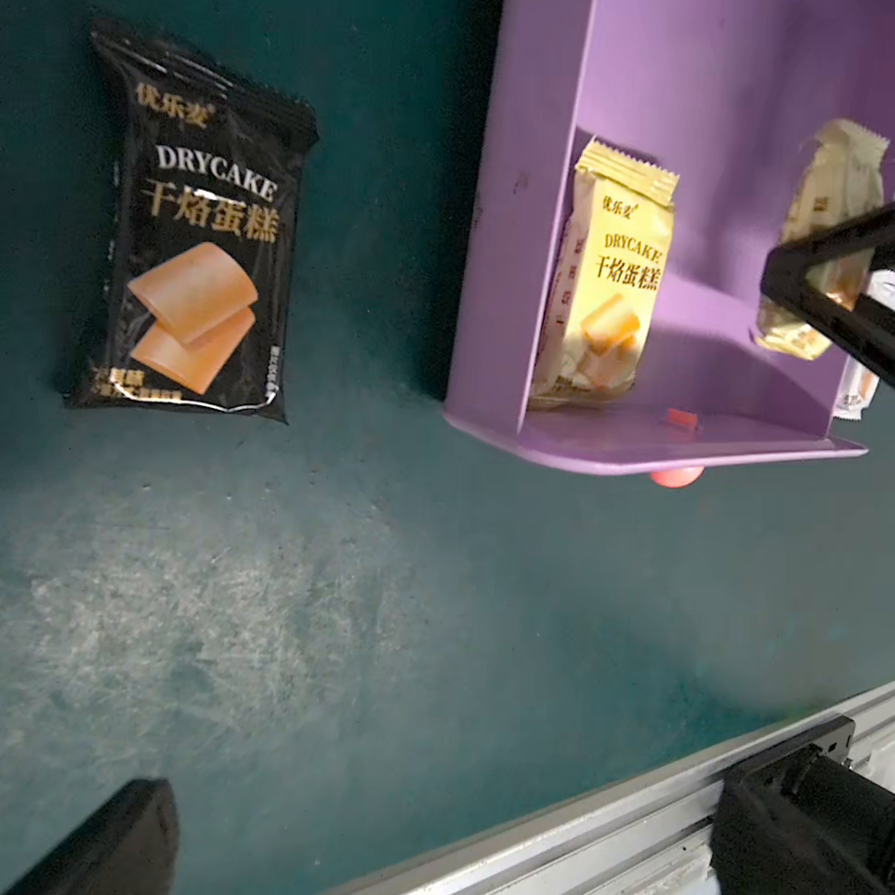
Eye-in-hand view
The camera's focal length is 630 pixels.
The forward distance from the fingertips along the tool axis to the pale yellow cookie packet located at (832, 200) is 16.9 centimeters.
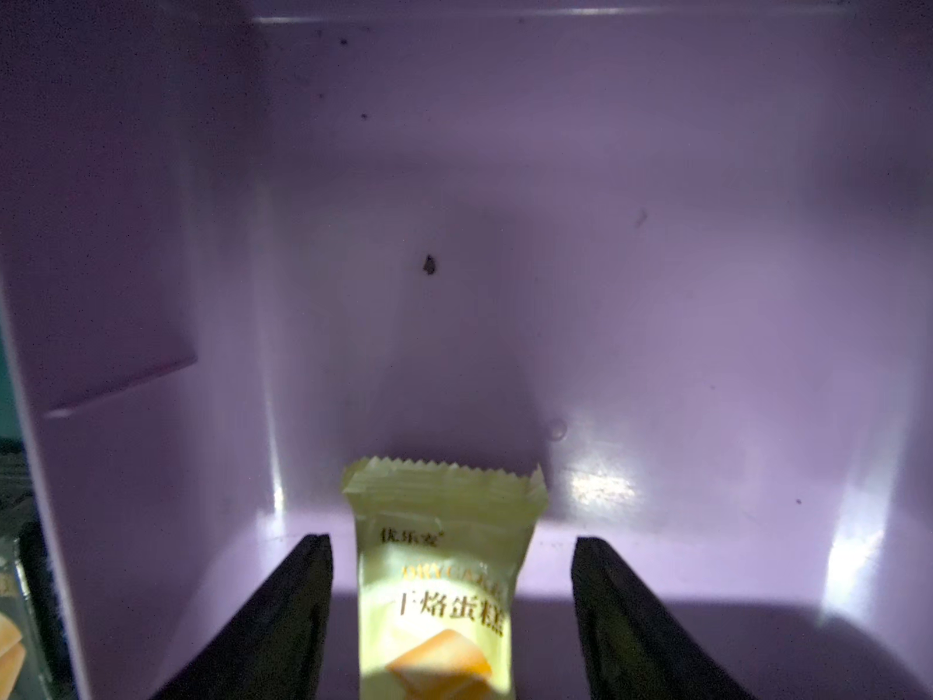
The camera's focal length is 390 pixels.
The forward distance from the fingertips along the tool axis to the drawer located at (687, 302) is 3.5 centimeters.
